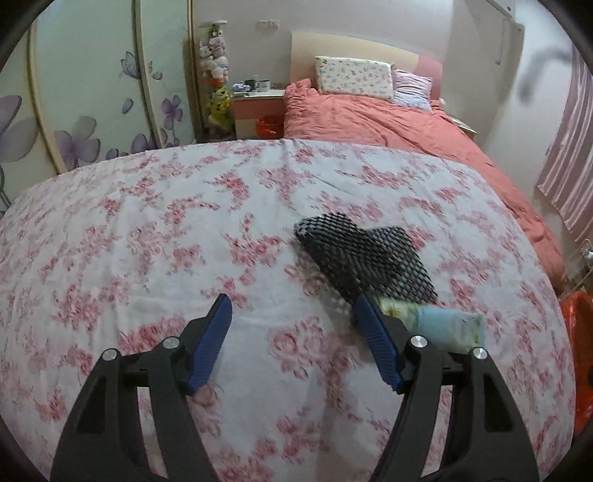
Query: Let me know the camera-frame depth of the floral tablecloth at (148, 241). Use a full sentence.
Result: The scene depth at the floral tablecloth at (148, 241) is 17.1 centimetres.
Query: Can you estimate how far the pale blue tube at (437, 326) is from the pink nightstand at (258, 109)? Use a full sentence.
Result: In the real scene, the pink nightstand at (258, 109) and the pale blue tube at (437, 326) are separated by 186.3 centimetres, point to point.
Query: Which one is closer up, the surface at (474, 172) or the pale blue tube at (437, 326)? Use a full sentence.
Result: Between the surface at (474, 172) and the pale blue tube at (437, 326), the one more in the foreground is the pale blue tube at (437, 326).
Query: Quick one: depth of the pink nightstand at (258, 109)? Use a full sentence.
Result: The range from the camera to the pink nightstand at (258, 109) is 156.7 centimetres.
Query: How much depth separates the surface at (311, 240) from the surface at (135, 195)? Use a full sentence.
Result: Relative to the camera, the surface at (135, 195) is deeper than the surface at (311, 240) by 4.6 centimetres.
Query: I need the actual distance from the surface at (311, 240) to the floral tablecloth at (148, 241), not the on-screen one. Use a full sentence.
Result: distance from the surface at (311, 240) to the floral tablecloth at (148, 241) is roughly 14.1 centimetres
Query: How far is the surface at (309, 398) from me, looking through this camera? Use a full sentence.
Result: The scene depth at the surface at (309, 398) is 10.5 centimetres.
